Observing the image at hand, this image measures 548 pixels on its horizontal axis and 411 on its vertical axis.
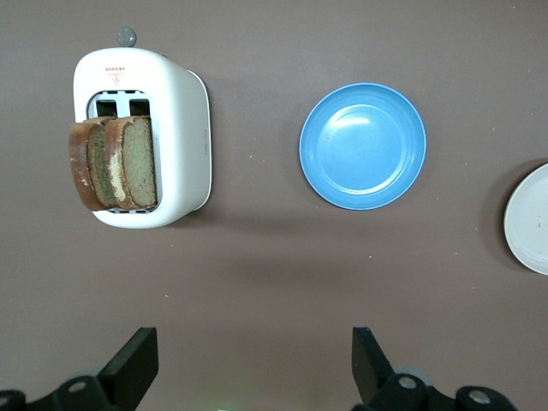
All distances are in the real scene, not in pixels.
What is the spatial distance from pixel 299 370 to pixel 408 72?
0.56 metres

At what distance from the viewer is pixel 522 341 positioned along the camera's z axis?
598 millimetres

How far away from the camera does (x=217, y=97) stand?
544 mm

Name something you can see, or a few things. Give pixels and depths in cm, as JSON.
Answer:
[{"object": "blue plate", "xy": [362, 145], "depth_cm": 53.9}, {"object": "white toaster", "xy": [185, 137], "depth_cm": 43.0}]

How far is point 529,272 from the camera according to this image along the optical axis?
1.879ft

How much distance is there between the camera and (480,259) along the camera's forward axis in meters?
0.57

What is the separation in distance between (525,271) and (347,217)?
12.85 inches

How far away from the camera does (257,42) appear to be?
0.52 m

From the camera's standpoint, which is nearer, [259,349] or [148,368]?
[148,368]

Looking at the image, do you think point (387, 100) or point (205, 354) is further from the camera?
point (205, 354)

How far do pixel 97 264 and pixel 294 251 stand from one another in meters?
0.37

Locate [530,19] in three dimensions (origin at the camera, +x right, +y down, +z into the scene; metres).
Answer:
(0.381, -0.285, 0.496)

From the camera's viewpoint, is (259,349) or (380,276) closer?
(380,276)

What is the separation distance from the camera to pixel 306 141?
1.749 feet

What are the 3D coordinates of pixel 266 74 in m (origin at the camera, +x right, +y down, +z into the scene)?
(-0.016, -0.216, 0.533)

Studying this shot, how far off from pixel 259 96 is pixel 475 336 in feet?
1.89

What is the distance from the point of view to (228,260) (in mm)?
599

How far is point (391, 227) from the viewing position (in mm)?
571
